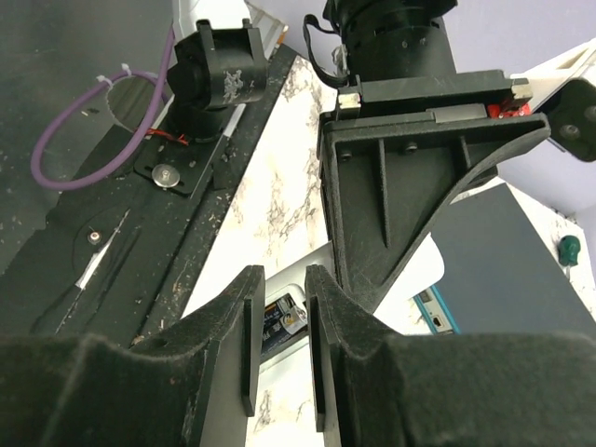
pixel x=200, y=229 observed depth - 42 cm.
lens-to-pixel x=219, y=255 distance - 41 cm.
closest between pixel x=281, y=250 and pixel x=307, y=270 - Pixel x=307, y=270.
Euclidean distance pixel x=281, y=250 to pixel x=219, y=255 - 8 cm.
farther one between pixel x=428, y=409 and pixel x=246, y=151 - Pixel x=246, y=151.
pixel x=407, y=412 distance to camera - 3 cm.
